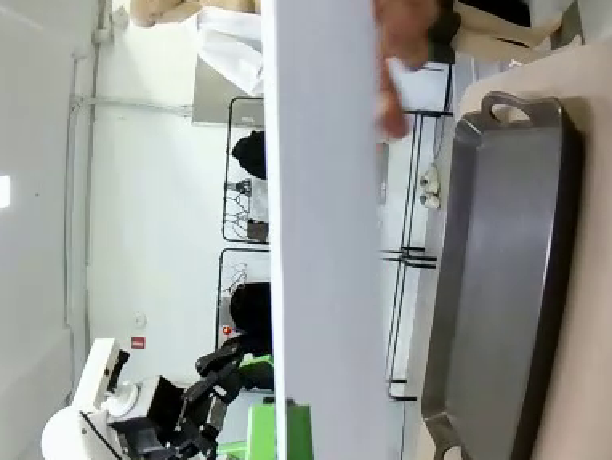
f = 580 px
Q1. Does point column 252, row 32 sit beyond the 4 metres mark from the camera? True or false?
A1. False.

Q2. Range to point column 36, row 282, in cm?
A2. 363.0 centimetres.

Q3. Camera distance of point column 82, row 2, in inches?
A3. 157.3 inches.

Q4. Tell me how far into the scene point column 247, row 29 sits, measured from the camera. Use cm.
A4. 198.4 centimetres.

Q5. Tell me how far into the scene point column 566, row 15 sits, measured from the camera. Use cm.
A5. 211.0 centimetres.

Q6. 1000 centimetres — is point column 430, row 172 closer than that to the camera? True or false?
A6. True.

